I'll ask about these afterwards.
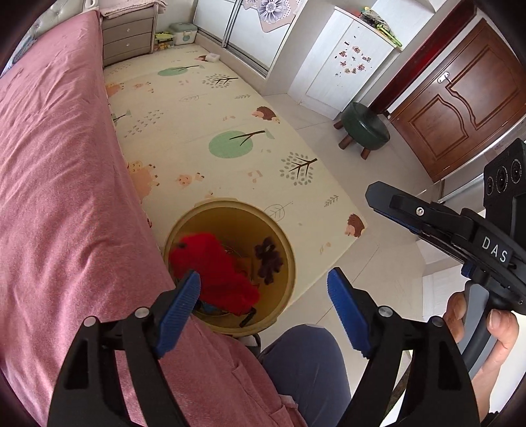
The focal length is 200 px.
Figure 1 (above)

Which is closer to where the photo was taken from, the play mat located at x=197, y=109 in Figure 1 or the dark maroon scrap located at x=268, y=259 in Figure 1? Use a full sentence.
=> Out of the play mat located at x=197, y=109 in Figure 1 and the dark maroon scrap located at x=268, y=259 in Figure 1, closest to the camera is the dark maroon scrap.
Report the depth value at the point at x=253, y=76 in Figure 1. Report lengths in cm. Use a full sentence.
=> The point at x=253, y=76 in Figure 1 lies at roughly 102.5 centimetres from the camera.
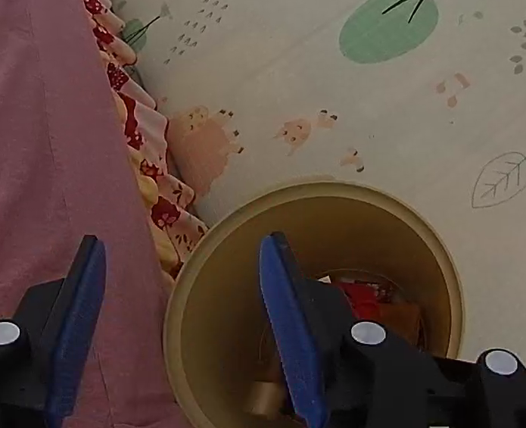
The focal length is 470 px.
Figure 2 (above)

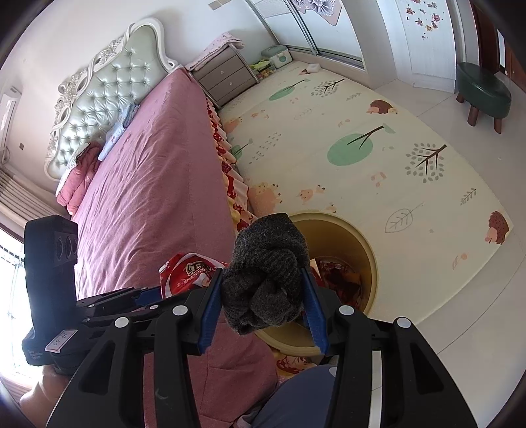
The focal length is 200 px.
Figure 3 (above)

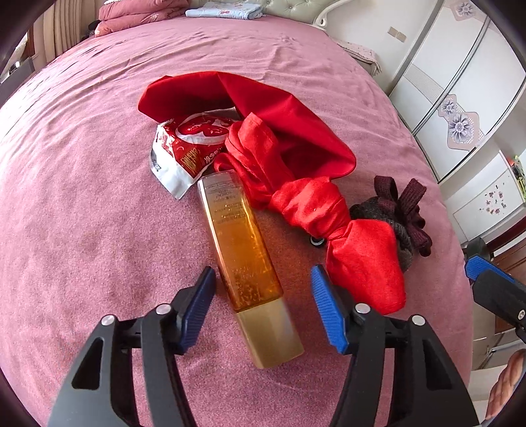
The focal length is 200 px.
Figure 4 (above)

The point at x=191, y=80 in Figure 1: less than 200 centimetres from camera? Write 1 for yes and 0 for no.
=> 1
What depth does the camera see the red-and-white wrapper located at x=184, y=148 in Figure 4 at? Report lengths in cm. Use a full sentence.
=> Seen from the camera, the red-and-white wrapper located at x=184, y=148 in Figure 4 lies at a depth of 13.2 centimetres.
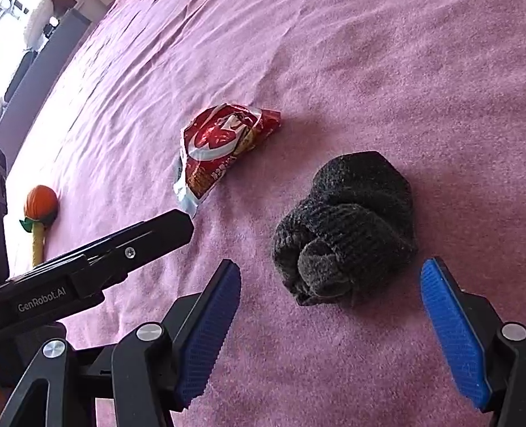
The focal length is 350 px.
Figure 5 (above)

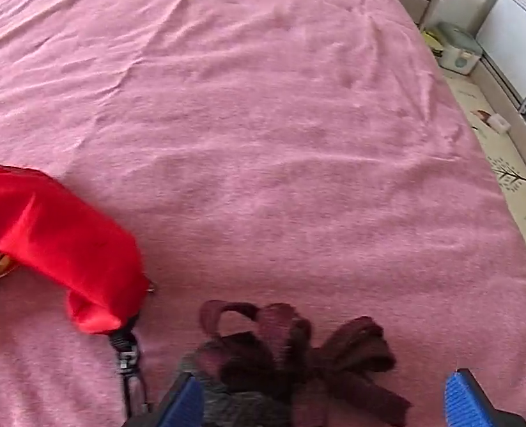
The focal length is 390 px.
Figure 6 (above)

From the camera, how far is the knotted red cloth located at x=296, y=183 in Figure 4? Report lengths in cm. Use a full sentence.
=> The knotted red cloth located at x=296, y=183 in Figure 4 is at a depth of 12.2 centimetres.
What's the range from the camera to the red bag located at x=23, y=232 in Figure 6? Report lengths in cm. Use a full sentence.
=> In camera coordinates, the red bag located at x=23, y=232 in Figure 6 has a depth of 14.6 centimetres.
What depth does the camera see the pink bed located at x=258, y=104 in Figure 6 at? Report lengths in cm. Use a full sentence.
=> The distance from the camera to the pink bed located at x=258, y=104 in Figure 6 is 32.5 centimetres.
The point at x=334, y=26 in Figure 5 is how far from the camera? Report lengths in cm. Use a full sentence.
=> The distance between the lens and the point at x=334, y=26 in Figure 5 is 25.3 centimetres.
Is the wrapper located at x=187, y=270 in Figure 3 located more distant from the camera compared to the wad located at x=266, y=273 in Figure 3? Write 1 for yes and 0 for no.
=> 1
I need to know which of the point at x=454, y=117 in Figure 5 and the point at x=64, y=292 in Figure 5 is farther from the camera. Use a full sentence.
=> Of the point at x=454, y=117 in Figure 5 and the point at x=64, y=292 in Figure 5, the more distant from the viewpoint is the point at x=454, y=117 in Figure 5.
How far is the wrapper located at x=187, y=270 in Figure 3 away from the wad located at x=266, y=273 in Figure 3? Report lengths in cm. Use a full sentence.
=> The 3D distance between the wrapper located at x=187, y=270 in Figure 3 and the wad located at x=266, y=273 in Figure 3 comes to 9.8 centimetres.
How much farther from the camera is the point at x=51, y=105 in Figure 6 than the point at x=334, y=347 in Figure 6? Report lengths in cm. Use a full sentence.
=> Compared with the point at x=334, y=347 in Figure 6, the point at x=51, y=105 in Figure 6 is farther from the lens by 12.0 centimetres.
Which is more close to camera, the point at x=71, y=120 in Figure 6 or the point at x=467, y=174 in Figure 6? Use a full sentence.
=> Of the point at x=71, y=120 in Figure 6 and the point at x=467, y=174 in Figure 6, the camera is closer to the point at x=71, y=120 in Figure 6.
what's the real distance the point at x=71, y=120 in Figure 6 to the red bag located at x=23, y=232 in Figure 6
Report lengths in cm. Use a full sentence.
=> The distance of the point at x=71, y=120 in Figure 6 from the red bag located at x=23, y=232 in Figure 6 is about 17.0 centimetres.
